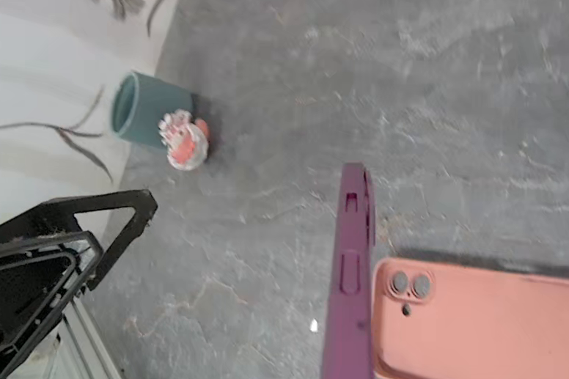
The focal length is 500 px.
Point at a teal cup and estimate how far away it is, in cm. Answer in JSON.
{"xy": [147, 96], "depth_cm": 56.0}
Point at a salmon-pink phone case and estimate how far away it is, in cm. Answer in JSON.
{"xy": [498, 341], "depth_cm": 28.8}
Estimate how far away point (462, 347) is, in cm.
30.2
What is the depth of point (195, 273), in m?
0.531
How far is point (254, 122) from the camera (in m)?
0.511
